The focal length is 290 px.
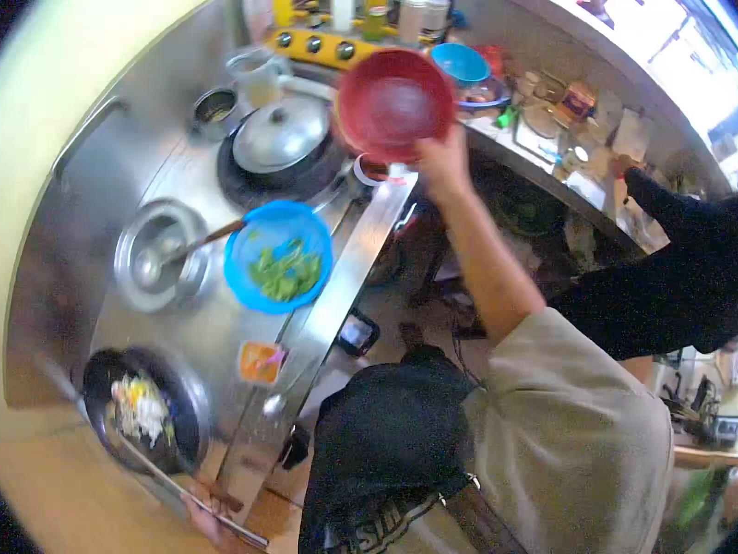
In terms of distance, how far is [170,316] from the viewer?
1.904ft

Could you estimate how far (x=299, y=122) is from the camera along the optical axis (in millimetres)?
598

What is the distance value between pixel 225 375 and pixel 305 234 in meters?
0.40

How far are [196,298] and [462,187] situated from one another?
2.086 ft

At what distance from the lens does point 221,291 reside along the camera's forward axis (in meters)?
0.67

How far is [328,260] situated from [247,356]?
0.30 m

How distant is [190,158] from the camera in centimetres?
75.6

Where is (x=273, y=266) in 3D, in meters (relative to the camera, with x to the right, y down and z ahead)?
(-0.224, -0.025, 0.642)

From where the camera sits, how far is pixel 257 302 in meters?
0.56

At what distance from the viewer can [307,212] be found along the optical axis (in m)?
0.65

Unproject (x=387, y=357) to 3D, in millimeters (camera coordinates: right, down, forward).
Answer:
(81, 362, 1246)

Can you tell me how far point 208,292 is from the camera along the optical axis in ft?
2.11

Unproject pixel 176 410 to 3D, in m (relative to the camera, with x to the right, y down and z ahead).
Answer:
(-0.488, 0.338, 0.536)

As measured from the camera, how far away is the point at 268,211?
615 mm

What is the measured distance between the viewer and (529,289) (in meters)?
0.34

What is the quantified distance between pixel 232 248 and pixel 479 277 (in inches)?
18.90
